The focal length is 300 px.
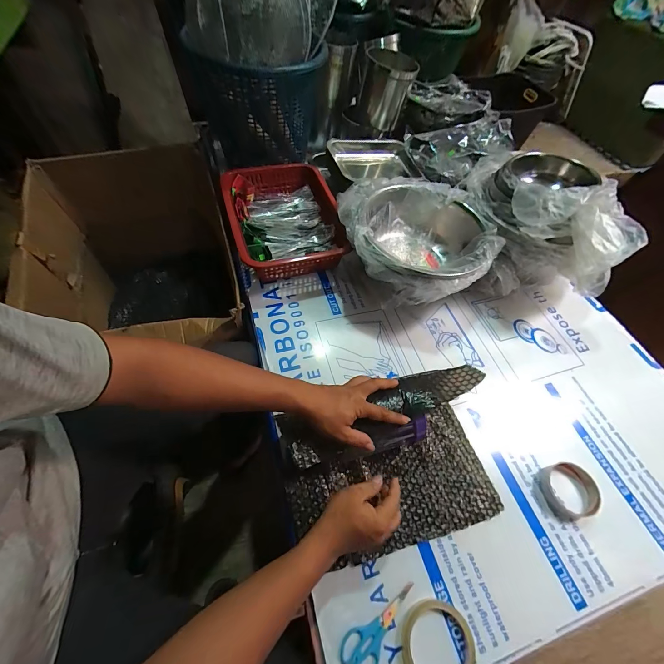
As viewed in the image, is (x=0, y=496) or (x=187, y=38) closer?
(x=0, y=496)

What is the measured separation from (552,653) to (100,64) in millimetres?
2313

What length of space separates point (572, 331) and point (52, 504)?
943 millimetres

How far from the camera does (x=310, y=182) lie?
78.9 cm

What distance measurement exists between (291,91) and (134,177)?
52.7cm

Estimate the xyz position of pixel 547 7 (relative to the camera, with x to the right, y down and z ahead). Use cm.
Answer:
(123.5, -185.8, 173.5)

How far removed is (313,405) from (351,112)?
0.879 metres

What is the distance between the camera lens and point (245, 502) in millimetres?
878

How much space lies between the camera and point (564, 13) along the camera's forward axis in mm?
1769

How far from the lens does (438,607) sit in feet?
1.356

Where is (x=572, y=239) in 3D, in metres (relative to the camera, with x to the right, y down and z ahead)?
(0.470, -0.180, 0.592)

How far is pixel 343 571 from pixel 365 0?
1387mm

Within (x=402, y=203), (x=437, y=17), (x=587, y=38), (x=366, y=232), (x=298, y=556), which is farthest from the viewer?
(x=587, y=38)

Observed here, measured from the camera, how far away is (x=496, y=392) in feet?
1.990

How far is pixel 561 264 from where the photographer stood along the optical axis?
600 millimetres

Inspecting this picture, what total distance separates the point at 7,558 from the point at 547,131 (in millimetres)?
3016

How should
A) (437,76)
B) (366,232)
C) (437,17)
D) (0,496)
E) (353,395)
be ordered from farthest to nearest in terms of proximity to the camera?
1. (437,76)
2. (437,17)
3. (366,232)
4. (353,395)
5. (0,496)

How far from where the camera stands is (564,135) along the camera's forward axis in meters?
2.073

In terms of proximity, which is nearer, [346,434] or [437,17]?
[346,434]

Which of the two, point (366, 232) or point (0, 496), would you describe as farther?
point (366, 232)

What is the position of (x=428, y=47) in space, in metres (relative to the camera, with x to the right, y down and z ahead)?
(0.287, -0.844, 0.899)

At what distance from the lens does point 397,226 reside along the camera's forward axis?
72.3 centimetres

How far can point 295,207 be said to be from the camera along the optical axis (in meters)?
0.765
